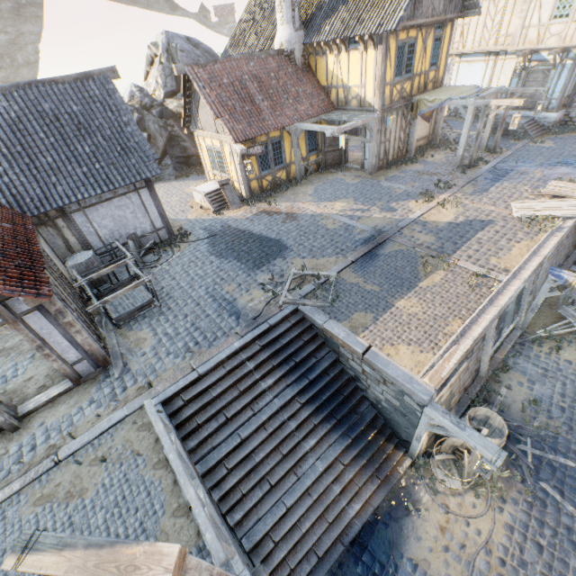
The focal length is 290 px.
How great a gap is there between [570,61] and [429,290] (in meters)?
17.8

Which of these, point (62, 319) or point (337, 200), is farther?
point (337, 200)

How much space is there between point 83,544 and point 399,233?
11.2 m

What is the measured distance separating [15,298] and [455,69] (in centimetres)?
2848

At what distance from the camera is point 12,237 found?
6828 mm

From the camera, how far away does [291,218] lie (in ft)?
42.7

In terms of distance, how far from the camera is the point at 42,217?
31.8 feet

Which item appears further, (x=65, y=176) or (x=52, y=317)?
(x=65, y=176)

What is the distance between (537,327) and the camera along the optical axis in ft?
35.7

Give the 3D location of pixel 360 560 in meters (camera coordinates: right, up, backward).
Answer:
(1.68, -6.33, -6.70)

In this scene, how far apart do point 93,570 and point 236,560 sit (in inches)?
112

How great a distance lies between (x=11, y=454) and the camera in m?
6.25

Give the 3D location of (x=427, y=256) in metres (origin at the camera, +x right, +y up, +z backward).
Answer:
(4.67, 1.04, -9.60)

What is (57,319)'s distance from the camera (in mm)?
6457

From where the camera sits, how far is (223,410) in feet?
23.6

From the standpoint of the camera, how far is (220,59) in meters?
13.1

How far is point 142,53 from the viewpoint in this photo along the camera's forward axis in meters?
58.8

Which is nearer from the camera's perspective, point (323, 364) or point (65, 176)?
point (323, 364)

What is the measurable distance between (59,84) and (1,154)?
10.1 ft

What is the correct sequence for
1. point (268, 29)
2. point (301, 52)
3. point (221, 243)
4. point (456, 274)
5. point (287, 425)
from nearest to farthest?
point (287, 425) < point (456, 274) < point (221, 243) < point (301, 52) < point (268, 29)

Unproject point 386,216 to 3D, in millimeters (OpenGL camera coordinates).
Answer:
(4125, 2995, -12055)

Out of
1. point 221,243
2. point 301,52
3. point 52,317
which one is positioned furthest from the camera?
point 301,52

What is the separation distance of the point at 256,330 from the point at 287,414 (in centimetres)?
233
